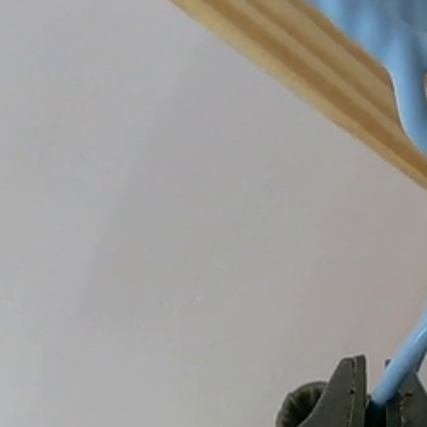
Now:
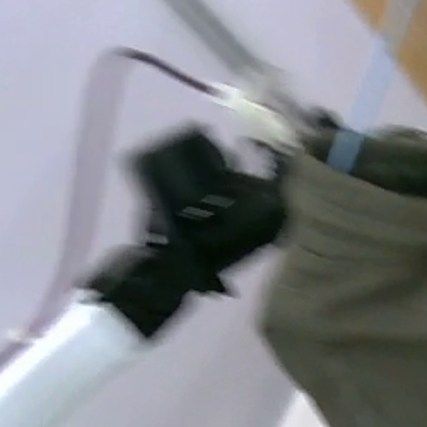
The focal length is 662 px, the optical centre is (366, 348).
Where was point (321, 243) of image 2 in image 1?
moved
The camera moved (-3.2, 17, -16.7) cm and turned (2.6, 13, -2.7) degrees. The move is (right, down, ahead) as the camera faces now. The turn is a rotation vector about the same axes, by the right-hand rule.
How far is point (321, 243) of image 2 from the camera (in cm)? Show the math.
Match in image 1: it moved, so can't triangulate
Depth by eye ≈ 33.7 cm
